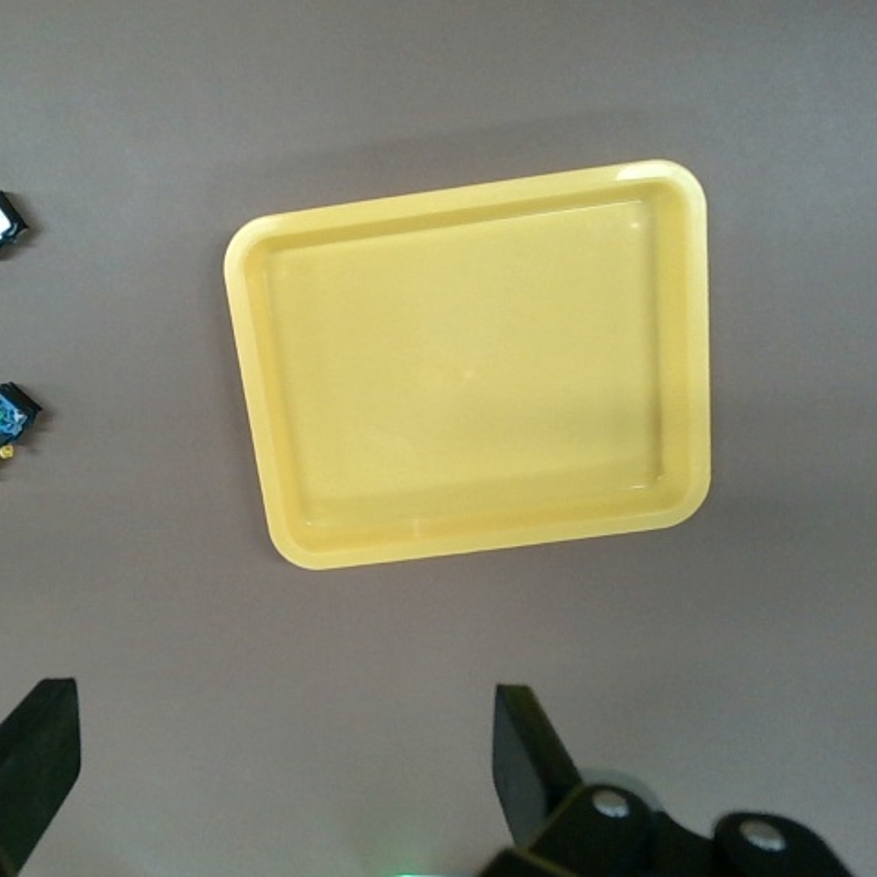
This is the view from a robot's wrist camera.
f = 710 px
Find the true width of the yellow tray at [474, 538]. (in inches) Around 13.3 in, I'd say.
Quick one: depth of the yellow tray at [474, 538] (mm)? Roughly 546 mm.
